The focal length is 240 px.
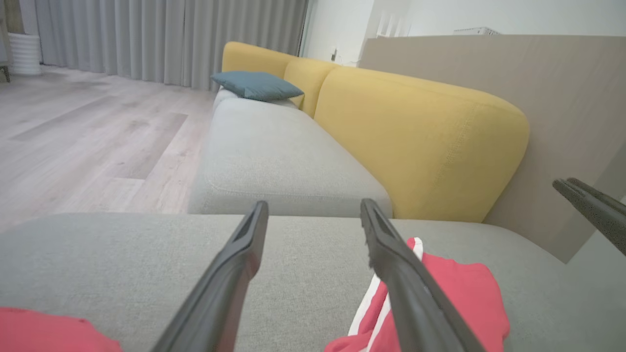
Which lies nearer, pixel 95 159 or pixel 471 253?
pixel 471 253

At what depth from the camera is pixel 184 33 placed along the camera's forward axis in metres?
2.828

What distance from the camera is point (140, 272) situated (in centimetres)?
27.2

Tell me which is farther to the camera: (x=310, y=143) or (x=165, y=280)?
(x=310, y=143)

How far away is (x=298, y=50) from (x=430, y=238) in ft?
11.358

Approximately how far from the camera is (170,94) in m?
2.598

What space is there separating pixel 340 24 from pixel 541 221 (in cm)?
208.3

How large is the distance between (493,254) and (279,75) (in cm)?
254.5

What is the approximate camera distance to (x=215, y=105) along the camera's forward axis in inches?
59.97

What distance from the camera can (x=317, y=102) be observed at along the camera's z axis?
155.6 centimetres

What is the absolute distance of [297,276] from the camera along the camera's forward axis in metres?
0.313

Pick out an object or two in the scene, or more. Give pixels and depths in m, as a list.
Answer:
- garment (460,298): 0.293 m

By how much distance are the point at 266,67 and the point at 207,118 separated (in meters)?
0.859

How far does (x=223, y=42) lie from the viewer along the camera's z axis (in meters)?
2.995

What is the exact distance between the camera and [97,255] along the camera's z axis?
0.279 m

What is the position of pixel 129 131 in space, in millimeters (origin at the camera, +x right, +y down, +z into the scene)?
(-1169, -349, 1488)

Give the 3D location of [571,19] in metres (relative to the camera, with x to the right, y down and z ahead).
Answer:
(0.902, -0.583, 0.759)

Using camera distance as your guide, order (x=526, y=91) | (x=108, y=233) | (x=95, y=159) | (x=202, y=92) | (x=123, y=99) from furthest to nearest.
(x=202, y=92) → (x=123, y=99) → (x=95, y=159) → (x=526, y=91) → (x=108, y=233)
